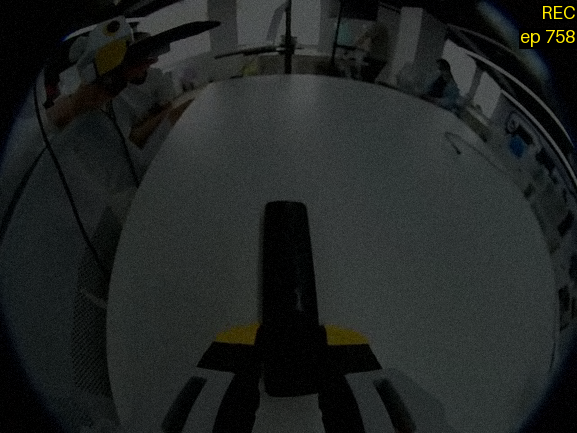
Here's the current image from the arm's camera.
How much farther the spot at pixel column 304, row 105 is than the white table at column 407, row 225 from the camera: 5.9 inches.
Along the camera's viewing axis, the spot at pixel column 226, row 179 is 7.9 inches out.
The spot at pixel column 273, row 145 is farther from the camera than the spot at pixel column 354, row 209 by 2.2 inches.
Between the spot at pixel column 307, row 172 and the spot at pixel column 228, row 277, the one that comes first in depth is the spot at pixel column 228, row 277.
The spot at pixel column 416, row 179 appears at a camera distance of 8.5 inches.
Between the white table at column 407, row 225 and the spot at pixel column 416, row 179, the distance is 3.8 inches.
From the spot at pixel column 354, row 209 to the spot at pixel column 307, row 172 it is 2.7 inches.
